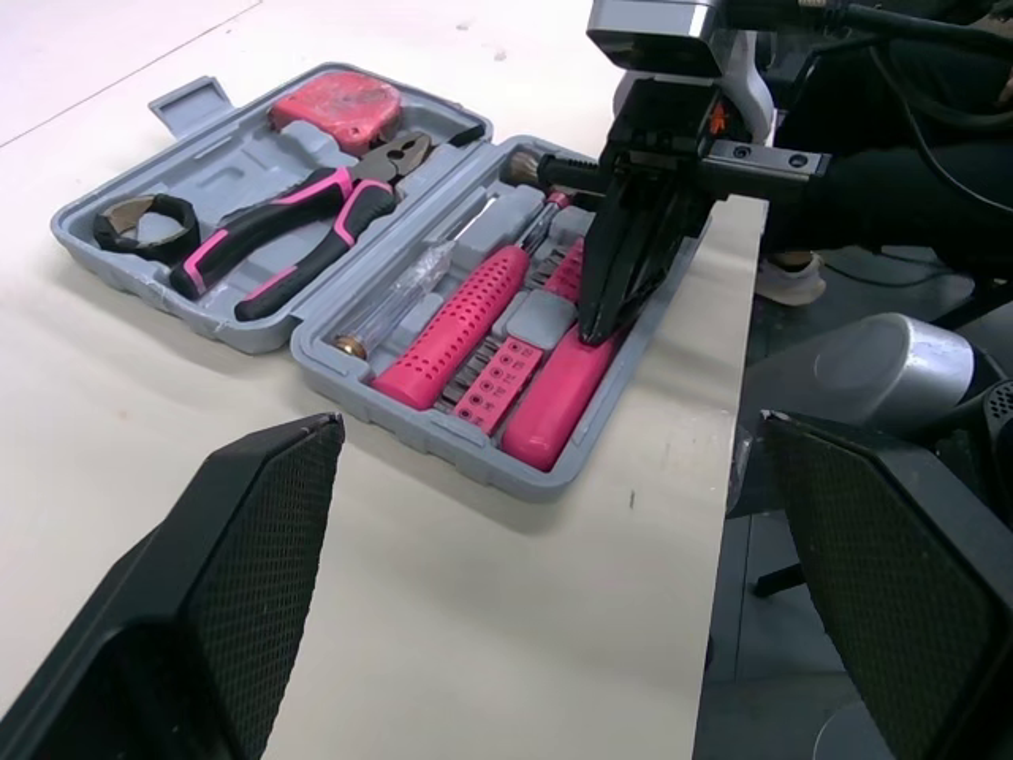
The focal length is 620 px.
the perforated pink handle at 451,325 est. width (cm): 2
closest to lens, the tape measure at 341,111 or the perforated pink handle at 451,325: perforated pink handle
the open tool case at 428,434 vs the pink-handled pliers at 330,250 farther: pink-handled pliers
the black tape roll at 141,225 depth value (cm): 28
